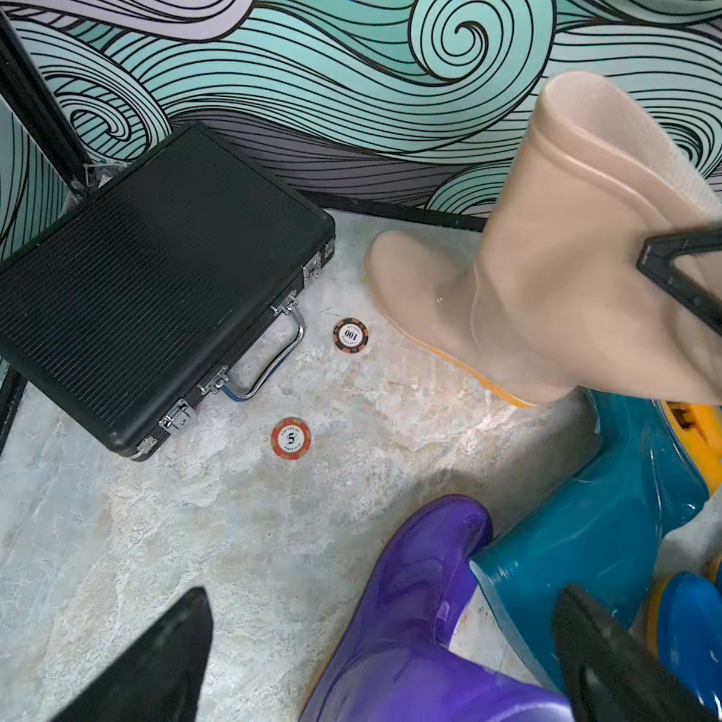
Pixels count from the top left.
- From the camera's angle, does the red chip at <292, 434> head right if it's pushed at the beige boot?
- Yes
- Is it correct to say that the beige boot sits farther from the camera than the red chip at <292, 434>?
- No
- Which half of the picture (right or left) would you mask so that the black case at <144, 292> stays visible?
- Right
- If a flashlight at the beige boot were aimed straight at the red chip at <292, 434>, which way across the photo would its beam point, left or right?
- Left
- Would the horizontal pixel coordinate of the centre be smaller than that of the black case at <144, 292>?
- No
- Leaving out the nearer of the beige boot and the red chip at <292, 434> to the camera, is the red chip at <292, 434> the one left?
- Yes
